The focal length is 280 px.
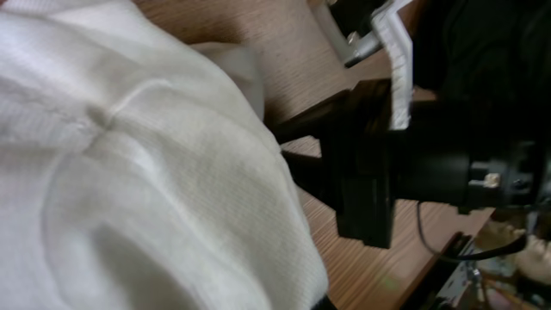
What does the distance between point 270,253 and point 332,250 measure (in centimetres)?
20.3

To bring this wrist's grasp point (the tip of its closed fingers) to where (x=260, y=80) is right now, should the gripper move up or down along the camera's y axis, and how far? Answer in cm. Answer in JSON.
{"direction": "up", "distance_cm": 8.8}

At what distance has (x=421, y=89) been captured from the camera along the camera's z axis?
32.3cm

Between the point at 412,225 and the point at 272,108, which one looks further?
the point at 412,225

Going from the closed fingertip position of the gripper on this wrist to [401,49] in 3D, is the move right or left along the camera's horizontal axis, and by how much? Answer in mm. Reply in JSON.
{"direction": "right", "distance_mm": 57}

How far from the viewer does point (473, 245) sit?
0.48 meters

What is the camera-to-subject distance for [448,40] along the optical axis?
0.30 metres

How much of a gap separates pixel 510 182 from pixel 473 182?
1.3 centimetres

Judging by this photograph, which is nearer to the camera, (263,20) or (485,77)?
(263,20)

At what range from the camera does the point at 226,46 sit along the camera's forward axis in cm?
18.6

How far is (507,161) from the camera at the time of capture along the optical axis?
0.382 feet

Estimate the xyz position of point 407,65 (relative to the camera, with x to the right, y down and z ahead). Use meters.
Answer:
(0.060, -0.042, 0.127)

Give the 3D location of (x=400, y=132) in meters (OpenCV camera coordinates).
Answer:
(0.060, -0.011, 0.133)

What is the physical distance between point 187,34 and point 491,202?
18.7 cm

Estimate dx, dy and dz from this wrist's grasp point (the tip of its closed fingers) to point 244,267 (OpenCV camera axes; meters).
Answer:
(-0.011, 0.008, 0.008)

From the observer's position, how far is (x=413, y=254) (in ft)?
1.27

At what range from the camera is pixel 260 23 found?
198 millimetres

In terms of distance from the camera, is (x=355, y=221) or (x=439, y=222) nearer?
(x=355, y=221)

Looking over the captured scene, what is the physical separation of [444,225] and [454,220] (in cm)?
3.0

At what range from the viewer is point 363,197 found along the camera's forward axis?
13.6 cm

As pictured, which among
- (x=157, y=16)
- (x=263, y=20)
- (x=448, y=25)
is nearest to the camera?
(x=157, y=16)

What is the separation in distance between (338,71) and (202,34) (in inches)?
4.87

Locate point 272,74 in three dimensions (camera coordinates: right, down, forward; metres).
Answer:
(-0.003, -0.062, 0.211)

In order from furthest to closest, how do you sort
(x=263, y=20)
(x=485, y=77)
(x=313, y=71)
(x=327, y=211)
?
(x=485, y=77) → (x=327, y=211) → (x=313, y=71) → (x=263, y=20)

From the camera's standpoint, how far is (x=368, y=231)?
0.14 meters

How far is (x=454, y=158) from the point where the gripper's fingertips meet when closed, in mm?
92
